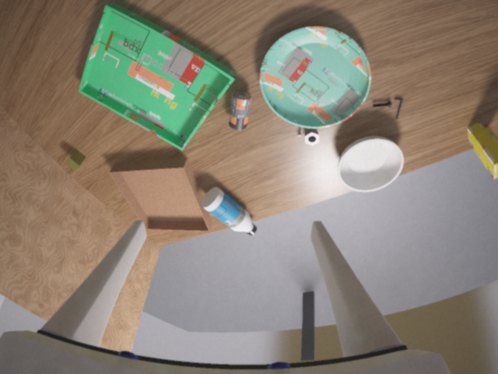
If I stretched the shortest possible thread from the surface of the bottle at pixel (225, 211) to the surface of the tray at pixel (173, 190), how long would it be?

9 millimeters

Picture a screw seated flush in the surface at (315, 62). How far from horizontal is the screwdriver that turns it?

90°

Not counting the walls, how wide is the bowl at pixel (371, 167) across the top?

128 millimeters

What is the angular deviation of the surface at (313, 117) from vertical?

60°

